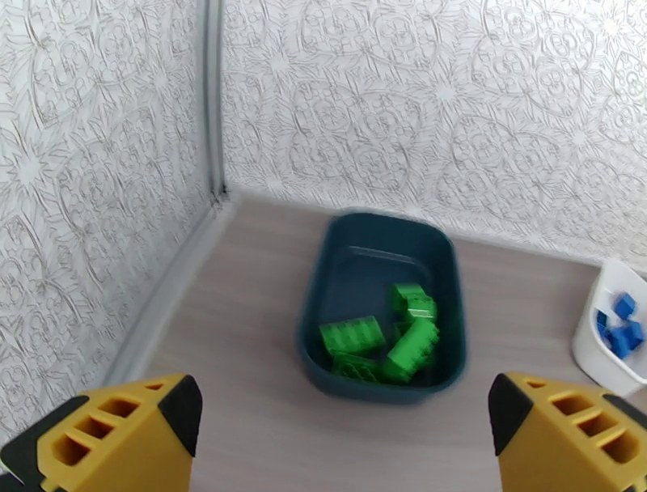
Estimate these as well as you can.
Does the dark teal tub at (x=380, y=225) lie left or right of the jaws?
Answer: Right.
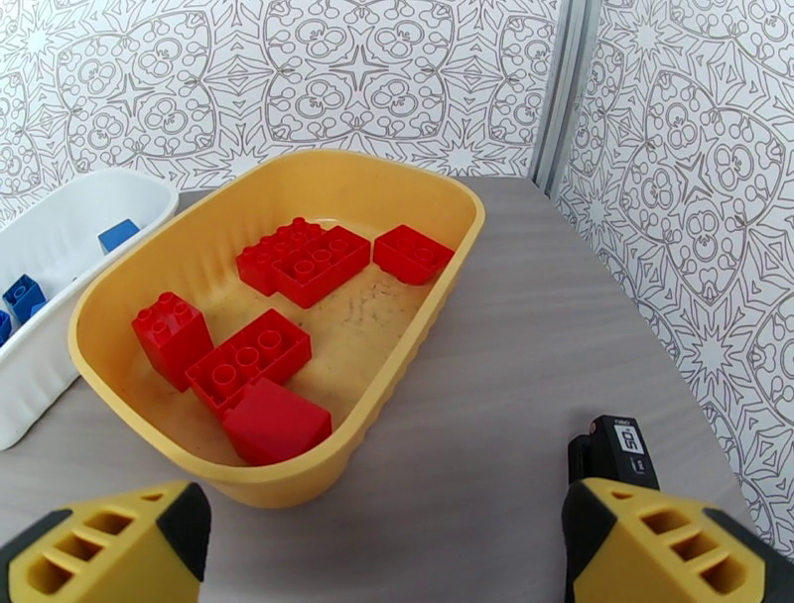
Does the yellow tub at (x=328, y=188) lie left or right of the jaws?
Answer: Left.
